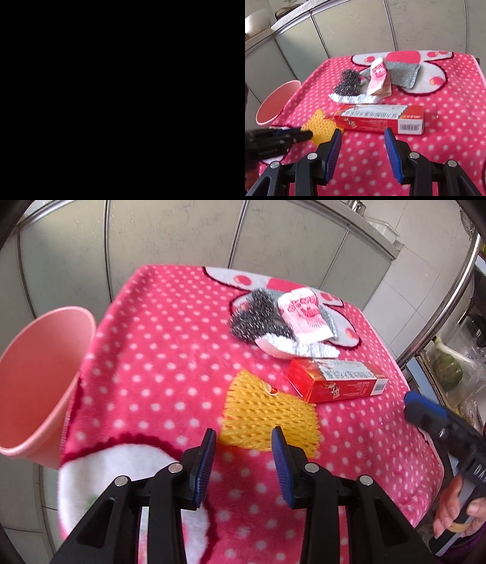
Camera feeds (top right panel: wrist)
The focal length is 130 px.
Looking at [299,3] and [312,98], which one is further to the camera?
[299,3]

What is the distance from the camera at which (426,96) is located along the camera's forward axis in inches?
8.44

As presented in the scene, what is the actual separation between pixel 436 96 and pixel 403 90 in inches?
2.59

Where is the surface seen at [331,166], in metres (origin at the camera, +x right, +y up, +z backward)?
(-0.023, -0.047, -0.078)

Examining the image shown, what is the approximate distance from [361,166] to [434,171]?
0.371ft

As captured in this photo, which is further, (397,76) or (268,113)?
(268,113)

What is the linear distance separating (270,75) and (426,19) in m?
0.95

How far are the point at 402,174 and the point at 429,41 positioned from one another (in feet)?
2.07

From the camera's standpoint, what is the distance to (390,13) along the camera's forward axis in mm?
489

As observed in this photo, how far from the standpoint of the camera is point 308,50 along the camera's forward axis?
72.1 cm

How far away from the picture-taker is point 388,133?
109mm

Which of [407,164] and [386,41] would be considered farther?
[386,41]

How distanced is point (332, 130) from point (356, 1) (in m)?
0.57

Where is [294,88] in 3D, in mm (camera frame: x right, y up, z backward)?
(-284, 36, -466)

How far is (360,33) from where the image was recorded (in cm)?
59.4

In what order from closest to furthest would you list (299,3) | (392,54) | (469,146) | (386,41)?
1. (469,146)
2. (392,54)
3. (386,41)
4. (299,3)

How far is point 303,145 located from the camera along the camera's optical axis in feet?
0.68

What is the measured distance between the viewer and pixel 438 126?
0.546ft

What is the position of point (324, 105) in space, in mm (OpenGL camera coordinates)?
(-92, -16, -283)

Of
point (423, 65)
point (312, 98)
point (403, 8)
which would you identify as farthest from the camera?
point (403, 8)

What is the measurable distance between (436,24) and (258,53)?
1009mm

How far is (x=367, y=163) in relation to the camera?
158 millimetres

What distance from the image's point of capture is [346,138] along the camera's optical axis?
19.9 cm
